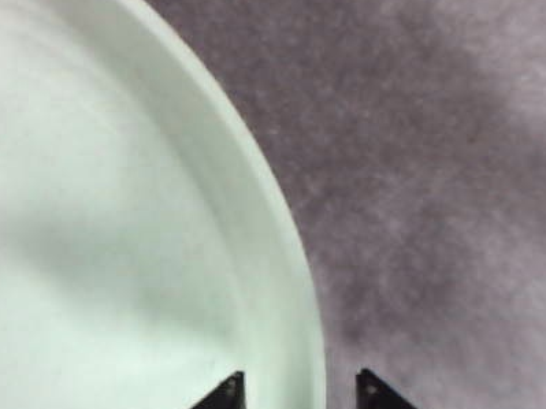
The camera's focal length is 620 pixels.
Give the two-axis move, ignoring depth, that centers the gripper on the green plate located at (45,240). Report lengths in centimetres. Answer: left 6.4 cm, then up 2.3 cm
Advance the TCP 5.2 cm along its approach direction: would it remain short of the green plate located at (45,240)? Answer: nope
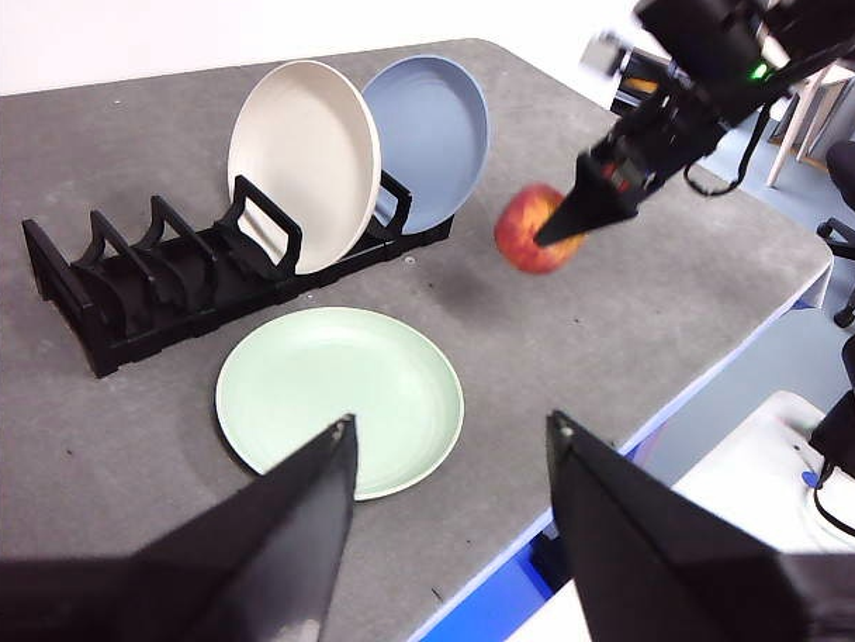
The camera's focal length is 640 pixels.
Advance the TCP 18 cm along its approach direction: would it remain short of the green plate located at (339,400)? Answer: yep
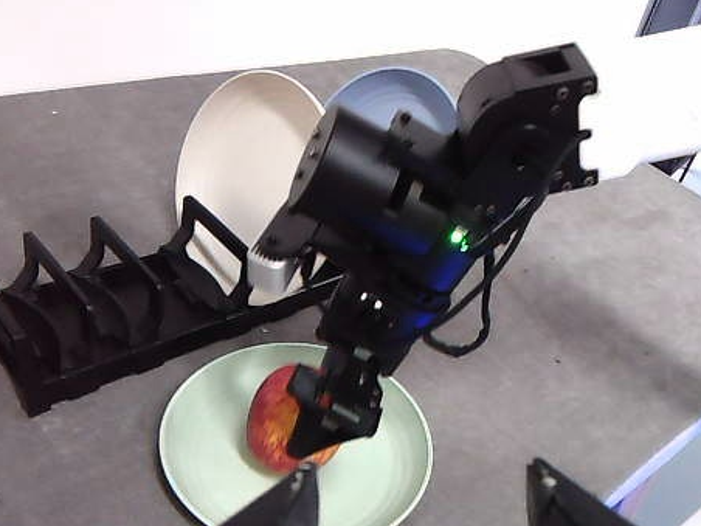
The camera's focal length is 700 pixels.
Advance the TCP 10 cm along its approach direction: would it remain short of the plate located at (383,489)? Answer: yep
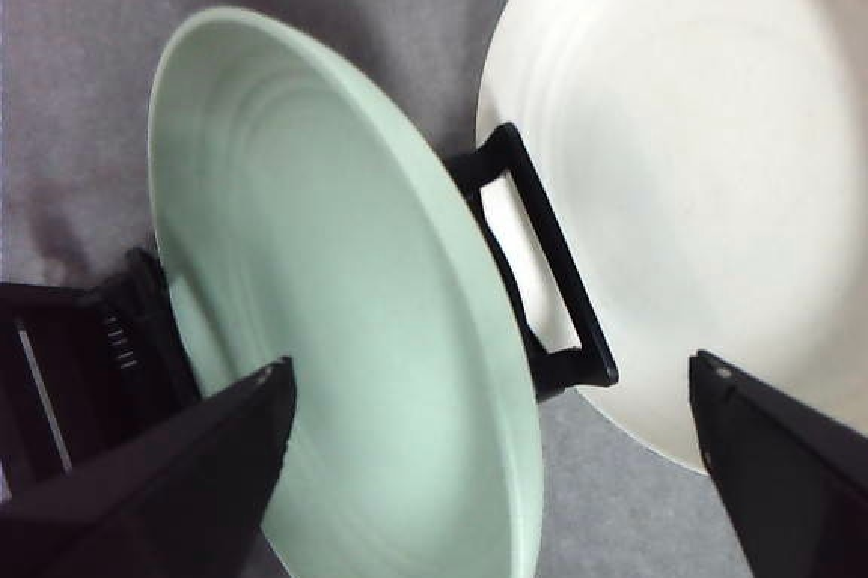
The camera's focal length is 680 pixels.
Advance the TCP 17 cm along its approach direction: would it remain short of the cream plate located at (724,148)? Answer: nope
